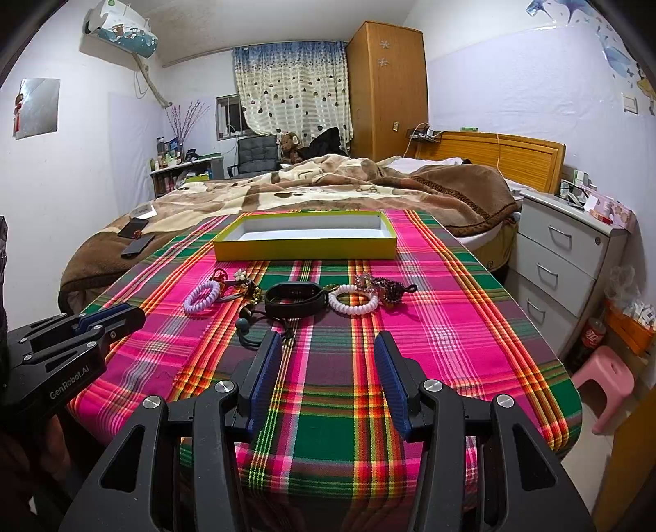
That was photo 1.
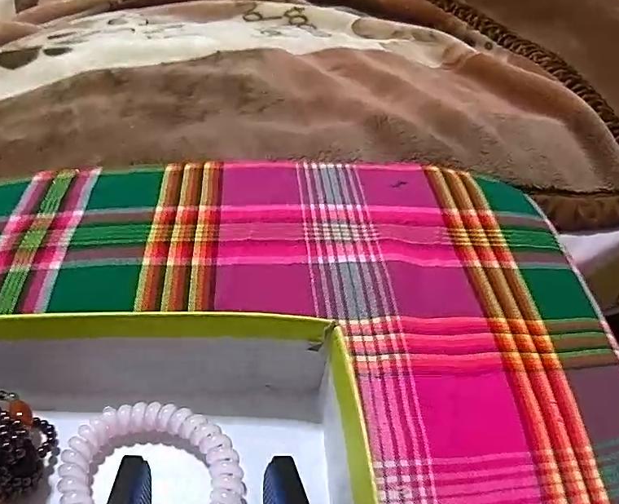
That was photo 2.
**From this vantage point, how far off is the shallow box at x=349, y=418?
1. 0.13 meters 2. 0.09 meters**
1

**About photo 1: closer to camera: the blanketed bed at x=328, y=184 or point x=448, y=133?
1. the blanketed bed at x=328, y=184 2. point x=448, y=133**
1

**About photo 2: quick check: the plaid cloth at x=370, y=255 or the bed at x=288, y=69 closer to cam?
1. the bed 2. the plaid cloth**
2

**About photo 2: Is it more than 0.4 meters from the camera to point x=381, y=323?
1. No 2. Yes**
1

